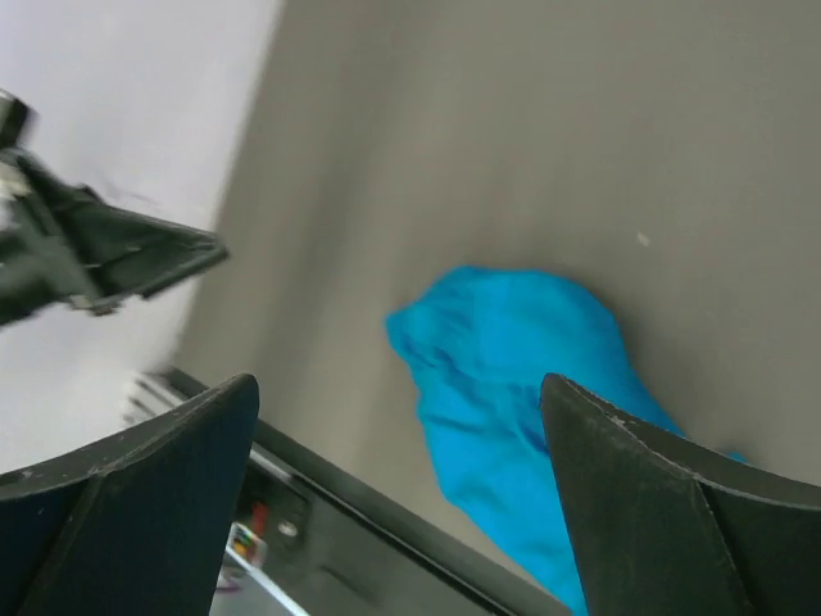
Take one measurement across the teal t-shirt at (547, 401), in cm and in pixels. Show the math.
True span ≈ 21.2 cm
Opposite edges: (452, 503), (619, 325)
Span in the image = √((619 − 452)² + (503 − 325)²) = 244 px
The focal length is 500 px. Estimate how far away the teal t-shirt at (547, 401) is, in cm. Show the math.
Distance = focal length × true span / span in the image = 500 × 21.2 / 244 = 43.4 cm
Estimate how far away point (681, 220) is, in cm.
39.6
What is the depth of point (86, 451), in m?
0.086
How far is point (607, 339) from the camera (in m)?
0.378
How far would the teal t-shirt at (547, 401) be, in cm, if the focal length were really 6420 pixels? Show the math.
Distance = focal length × true span / span in the image = 6420 × 21.2 / 244 = 557.8 cm
